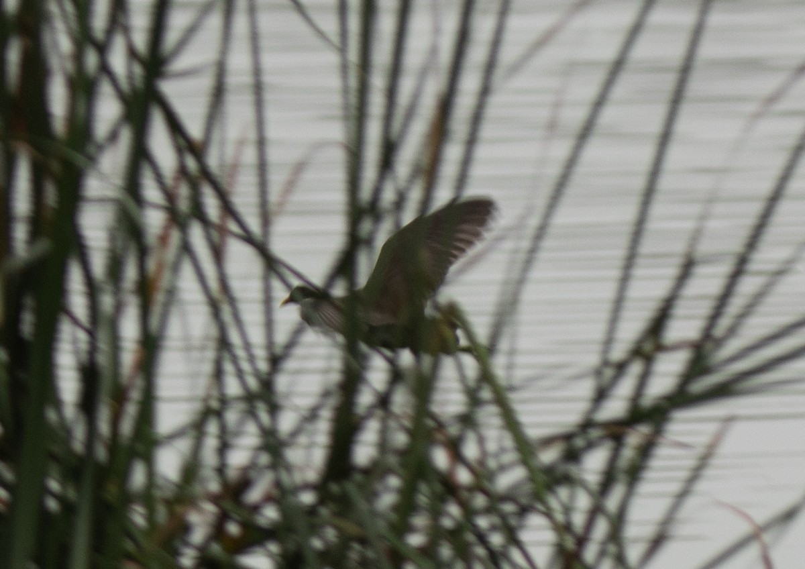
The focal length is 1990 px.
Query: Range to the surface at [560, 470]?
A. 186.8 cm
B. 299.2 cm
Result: A. 186.8 cm
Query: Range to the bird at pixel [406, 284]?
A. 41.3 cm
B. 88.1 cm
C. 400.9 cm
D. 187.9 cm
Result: D. 187.9 cm
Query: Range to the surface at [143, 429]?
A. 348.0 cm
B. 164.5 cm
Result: B. 164.5 cm
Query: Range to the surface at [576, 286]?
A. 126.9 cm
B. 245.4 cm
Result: B. 245.4 cm
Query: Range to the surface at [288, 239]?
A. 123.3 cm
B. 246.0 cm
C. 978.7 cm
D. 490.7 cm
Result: B. 246.0 cm
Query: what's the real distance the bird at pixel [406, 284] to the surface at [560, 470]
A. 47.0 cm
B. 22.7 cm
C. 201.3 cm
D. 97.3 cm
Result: B. 22.7 cm
